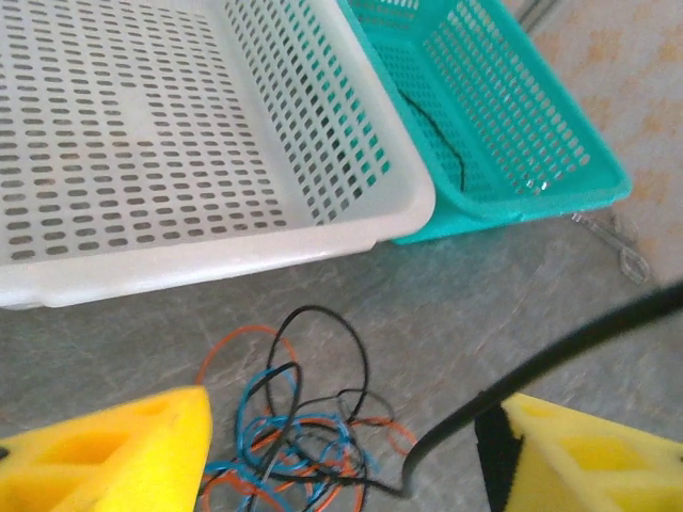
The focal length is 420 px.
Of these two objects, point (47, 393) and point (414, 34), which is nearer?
point (47, 393)

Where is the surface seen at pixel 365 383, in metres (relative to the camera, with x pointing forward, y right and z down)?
(0.289, 0.020, 0.087)

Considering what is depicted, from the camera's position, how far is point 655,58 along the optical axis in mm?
577

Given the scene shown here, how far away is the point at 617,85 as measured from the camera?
618 millimetres

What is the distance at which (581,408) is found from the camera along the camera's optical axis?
1.219ft

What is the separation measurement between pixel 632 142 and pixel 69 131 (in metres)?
0.704

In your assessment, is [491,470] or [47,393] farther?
[47,393]

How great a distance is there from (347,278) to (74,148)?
206 millimetres

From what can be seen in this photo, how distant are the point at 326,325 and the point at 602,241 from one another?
16.73 inches

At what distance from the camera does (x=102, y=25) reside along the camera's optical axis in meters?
0.330

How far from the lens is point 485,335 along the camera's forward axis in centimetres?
36.2

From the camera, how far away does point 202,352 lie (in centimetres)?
25.2

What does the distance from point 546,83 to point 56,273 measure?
1.541 ft

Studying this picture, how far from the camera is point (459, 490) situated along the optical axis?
0.927 feet

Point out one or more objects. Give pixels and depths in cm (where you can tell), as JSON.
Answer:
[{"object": "white basket", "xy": [213, 239]}, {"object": "cables", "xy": [308, 448]}, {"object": "grey tabletop", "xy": [513, 288], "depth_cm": 40.9}, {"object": "taut black cable", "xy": [554, 347]}]

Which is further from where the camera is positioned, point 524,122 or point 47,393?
point 524,122

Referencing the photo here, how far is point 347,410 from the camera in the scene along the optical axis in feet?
0.902

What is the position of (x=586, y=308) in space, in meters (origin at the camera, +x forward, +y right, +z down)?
(0.447, 0.269, 0.056)
